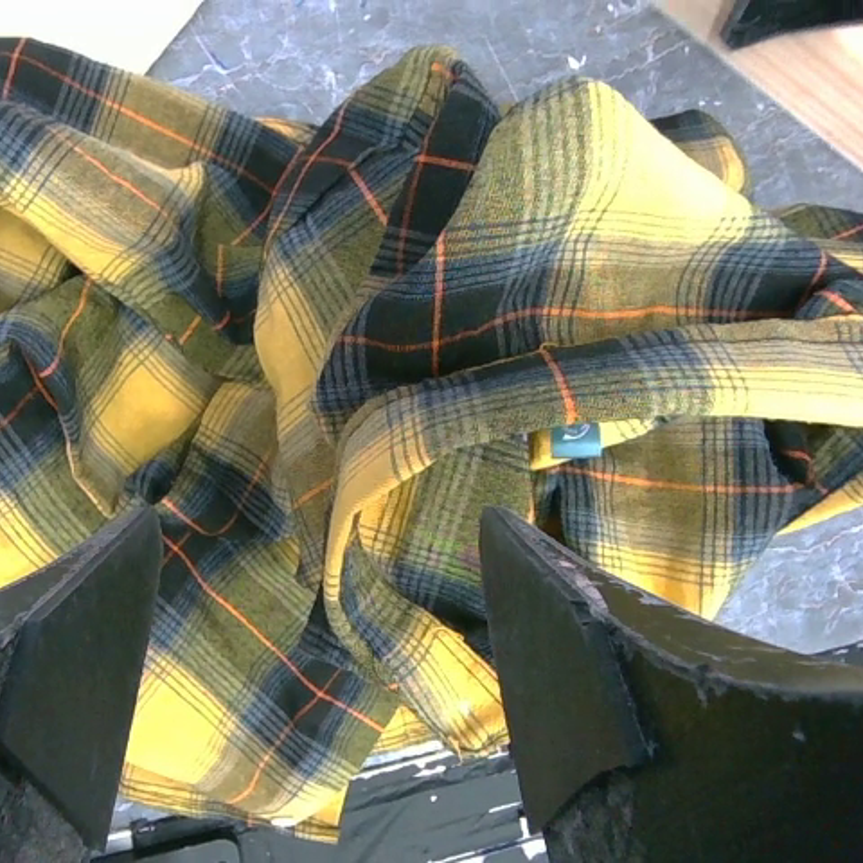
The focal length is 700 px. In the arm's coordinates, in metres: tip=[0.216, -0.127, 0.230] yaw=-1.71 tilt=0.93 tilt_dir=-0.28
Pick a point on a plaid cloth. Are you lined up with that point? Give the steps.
Plaid cloth: at (335, 427)
Spot straight below the gripper: (248, 486)
Error right in the picture ≈ 0.018 m
Error up in the picture ≈ 0.023 m
Picture right, in the arm's axes = (cos(yaw), sin(yaw)) = (cos(-1.71), sin(-1.71)) = (-0.139, -0.990)
Picture up, in the arm's axes = (-sin(yaw), cos(yaw)) = (0.990, -0.139)
Move = error right × picture right + error up × picture up = 0.018 × (-0.139, -0.990) + 0.023 × (0.990, -0.139) = (0.020, -0.021) m
Goal = tip + move = (0.216, -0.127) + (0.020, -0.021) = (0.236, -0.148) m
Distance to move = √(0.020² + (-0.021)²) = 0.029 m
Lined up (within 0.02 m)? 0.029 ≥ 0.02, so no
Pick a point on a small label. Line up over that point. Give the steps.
Small label: at (574, 441)
Spot straight below the gripper: (248, 486)
Error right in the picture ≈ 0.090 m
Error up in the picture ≈ 0.018 m
Picture right, in the arm's axes = (cos(yaw), sin(yaw)) = (cos(-1.71), sin(-1.71)) = (-0.139, -0.990)
Picture up, in the arm's axes = (-sin(yaw), cos(yaw)) = (0.990, -0.139)
Move = error right × picture right + error up × picture up = 0.090 × (-0.139, -0.990) + 0.018 × (0.990, -0.139) = (0.005, -0.092) m
Goal = tip + move = (0.216, -0.127) + (0.005, -0.092) = (0.221, -0.219) m
Distance to move = √(0.005² + (-0.092)²) = 0.092 m
Lined up before moving (within 0.02 m)? 0.092 ≥ 0.02, so no
